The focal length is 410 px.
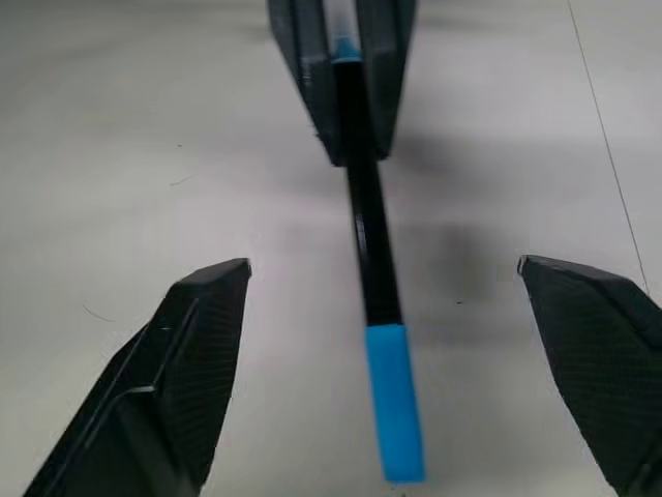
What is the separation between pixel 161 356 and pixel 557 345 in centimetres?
7.9

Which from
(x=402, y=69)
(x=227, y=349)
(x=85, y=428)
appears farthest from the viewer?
(x=402, y=69)

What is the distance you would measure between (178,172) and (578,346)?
0.184 m

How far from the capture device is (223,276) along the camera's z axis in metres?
0.086

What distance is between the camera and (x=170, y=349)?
0.206ft

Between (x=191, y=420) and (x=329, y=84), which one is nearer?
(x=191, y=420)

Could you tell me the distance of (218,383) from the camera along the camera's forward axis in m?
0.079

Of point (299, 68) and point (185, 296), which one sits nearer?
point (185, 296)

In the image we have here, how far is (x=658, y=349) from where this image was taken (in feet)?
0.200

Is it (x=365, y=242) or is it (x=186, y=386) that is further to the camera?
(x=365, y=242)

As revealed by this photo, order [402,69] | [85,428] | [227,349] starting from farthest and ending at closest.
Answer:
[402,69] > [227,349] > [85,428]

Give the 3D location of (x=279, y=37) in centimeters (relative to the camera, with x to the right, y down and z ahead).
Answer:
(-1.3, -6.1, 11.8)

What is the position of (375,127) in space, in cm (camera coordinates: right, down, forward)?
(1.5, -3.7, 12.5)

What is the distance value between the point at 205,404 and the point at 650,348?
0.073 meters

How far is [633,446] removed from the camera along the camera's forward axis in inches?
2.55

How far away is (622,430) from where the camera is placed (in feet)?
0.220

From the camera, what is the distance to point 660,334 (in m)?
0.063

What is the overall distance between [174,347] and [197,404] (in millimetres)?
13

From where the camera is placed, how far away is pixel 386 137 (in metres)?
0.126

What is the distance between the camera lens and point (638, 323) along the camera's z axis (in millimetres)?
65

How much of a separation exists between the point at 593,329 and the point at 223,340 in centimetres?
7.1

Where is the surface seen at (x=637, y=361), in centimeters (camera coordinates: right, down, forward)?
(4.9, 1.8, 6.4)
